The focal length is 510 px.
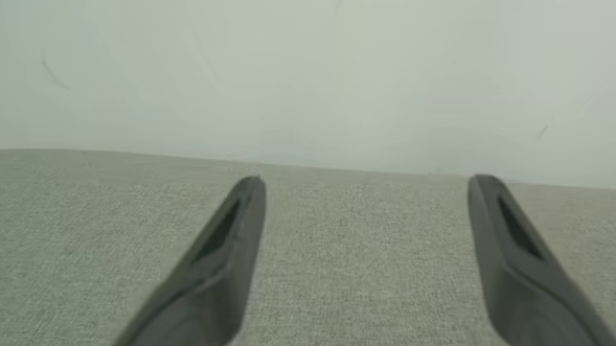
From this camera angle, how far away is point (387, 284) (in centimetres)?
29.4

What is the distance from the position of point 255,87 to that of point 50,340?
36.8 centimetres

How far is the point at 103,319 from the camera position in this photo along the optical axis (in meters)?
0.266

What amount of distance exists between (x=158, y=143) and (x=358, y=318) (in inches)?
15.97

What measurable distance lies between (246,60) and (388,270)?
0.333m

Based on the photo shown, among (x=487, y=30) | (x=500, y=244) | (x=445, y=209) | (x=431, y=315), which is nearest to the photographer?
(x=500, y=244)

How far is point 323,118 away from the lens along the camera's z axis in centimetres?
58.6

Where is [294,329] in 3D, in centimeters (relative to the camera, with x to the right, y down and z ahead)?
(-0.6, 7.8, 26.1)

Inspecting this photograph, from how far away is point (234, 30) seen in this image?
21.56 inches

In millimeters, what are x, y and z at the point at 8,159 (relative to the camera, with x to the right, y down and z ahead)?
(-249, -12, 446)

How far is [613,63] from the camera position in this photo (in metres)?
0.545

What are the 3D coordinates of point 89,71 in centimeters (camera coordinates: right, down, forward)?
(-23.8, -11.1, 57.4)

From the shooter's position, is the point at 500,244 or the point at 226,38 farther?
the point at 226,38

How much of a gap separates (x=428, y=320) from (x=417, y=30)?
36.1cm

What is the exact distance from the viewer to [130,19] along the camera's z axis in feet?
1.797

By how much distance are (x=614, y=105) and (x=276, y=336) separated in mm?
511

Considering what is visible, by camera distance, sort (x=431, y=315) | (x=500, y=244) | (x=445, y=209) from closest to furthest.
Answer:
1. (x=500, y=244)
2. (x=431, y=315)
3. (x=445, y=209)

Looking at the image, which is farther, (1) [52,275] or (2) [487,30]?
(2) [487,30]

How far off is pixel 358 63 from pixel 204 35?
16.8 cm

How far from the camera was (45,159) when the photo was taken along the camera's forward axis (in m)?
0.448

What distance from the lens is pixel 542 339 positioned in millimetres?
68

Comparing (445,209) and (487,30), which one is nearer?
(445,209)

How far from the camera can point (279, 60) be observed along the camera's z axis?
1.835 feet
